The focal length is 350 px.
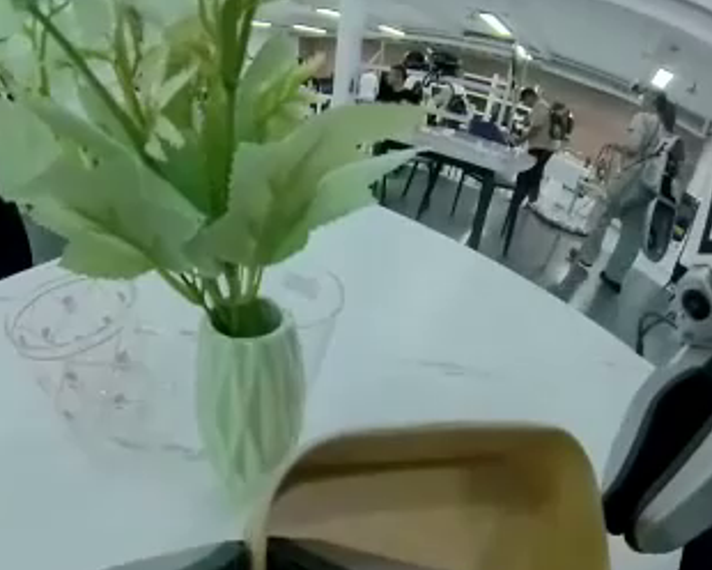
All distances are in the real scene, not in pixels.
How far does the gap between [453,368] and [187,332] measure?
244mm

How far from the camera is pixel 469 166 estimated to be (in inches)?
60.14

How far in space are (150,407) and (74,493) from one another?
8.2cm

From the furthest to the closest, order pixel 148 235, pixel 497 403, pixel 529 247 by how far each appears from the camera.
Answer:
1. pixel 529 247
2. pixel 497 403
3. pixel 148 235

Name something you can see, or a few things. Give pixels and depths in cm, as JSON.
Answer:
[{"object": "ribbed green vase", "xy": [246, 403], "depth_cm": 12.6}, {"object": "containers", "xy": [465, 497], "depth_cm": 14.7}]

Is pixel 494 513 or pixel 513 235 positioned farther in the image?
pixel 513 235

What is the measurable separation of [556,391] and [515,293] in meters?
0.176

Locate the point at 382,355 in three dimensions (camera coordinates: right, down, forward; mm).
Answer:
(25, 61, 312)

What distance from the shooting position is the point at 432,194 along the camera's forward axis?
3.672 metres

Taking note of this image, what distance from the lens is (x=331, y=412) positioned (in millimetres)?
244

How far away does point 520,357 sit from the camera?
0.357 metres

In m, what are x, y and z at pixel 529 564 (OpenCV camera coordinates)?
(0.100, 0.132, 0.142)

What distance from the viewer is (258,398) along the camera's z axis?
4.95 inches

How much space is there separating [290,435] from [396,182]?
3817 millimetres

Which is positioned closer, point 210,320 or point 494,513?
point 210,320

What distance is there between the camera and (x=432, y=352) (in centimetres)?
33.0

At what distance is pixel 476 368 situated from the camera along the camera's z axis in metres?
0.325

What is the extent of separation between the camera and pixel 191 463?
181 millimetres
